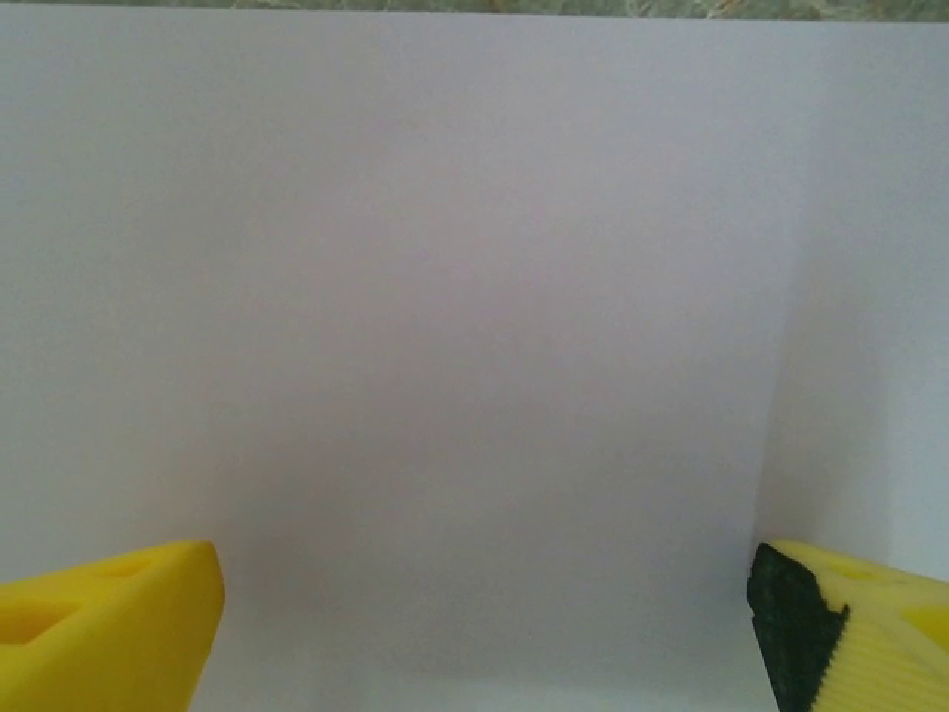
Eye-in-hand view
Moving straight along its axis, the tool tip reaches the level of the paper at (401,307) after 2 cm.
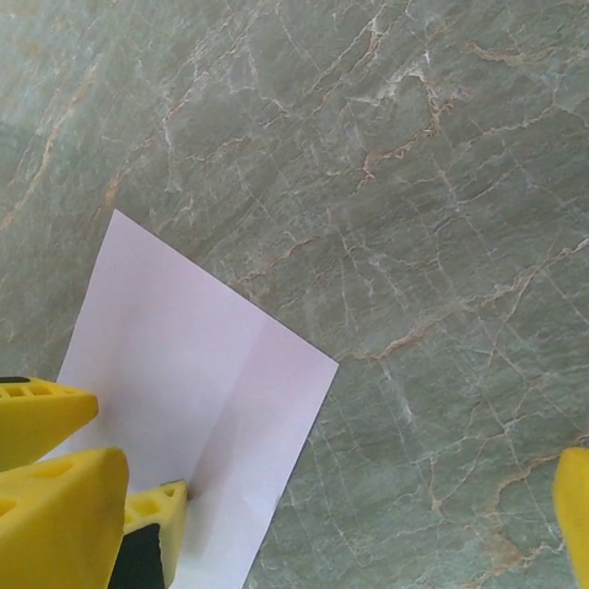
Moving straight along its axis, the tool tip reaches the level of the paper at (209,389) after 11 cm.
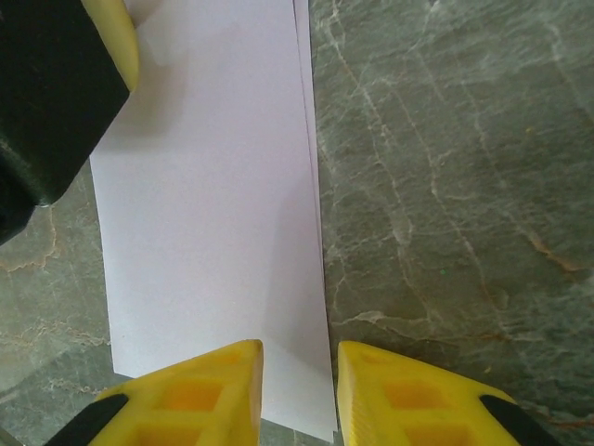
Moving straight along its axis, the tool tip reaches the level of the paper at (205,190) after 3 cm.
